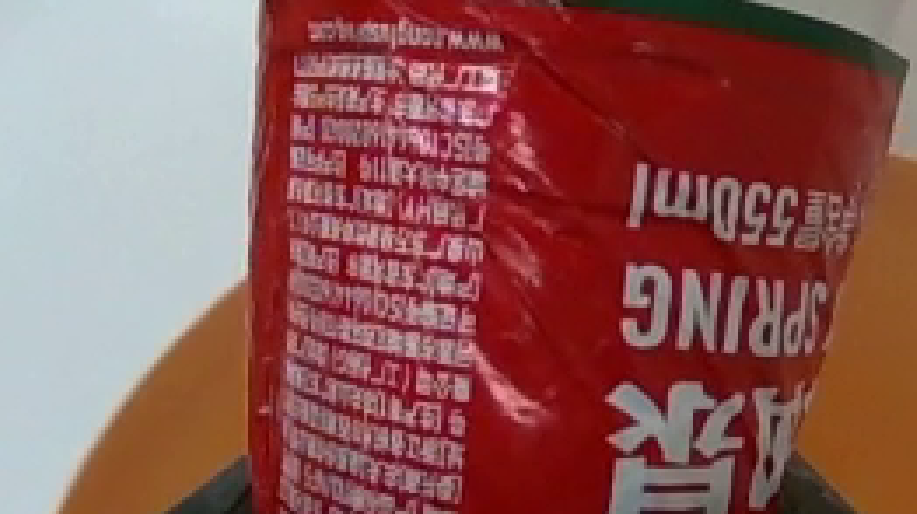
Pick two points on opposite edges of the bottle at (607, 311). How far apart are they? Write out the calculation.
Physical size: about 4.7 cm
Edges: (248, 287), (831, 327)
Size in the image = sqrt((831 - 248)^2 + (327 - 287)^2) = 584 px
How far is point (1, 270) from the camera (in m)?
0.608
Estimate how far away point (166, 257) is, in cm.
60.6
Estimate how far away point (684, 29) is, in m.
0.095
